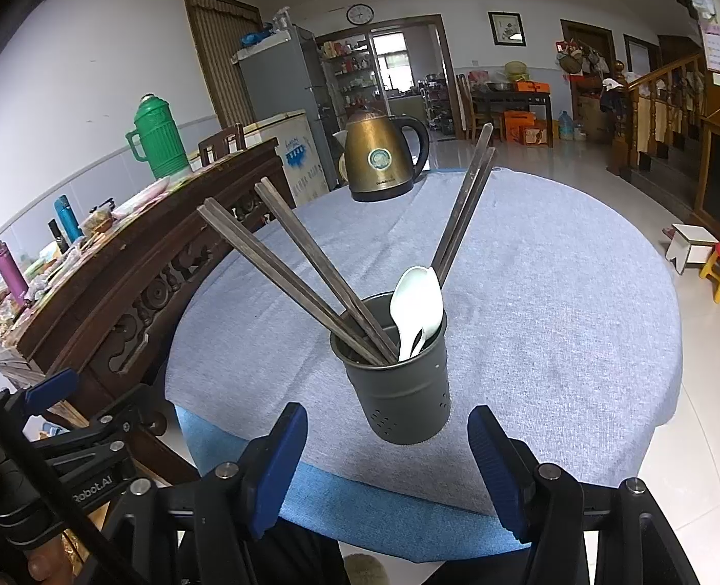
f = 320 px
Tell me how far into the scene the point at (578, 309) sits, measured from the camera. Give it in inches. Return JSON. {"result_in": 11.7}
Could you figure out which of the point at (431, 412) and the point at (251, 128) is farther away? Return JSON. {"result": "point at (251, 128)"}
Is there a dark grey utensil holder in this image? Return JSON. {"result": true}
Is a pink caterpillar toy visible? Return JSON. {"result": false}
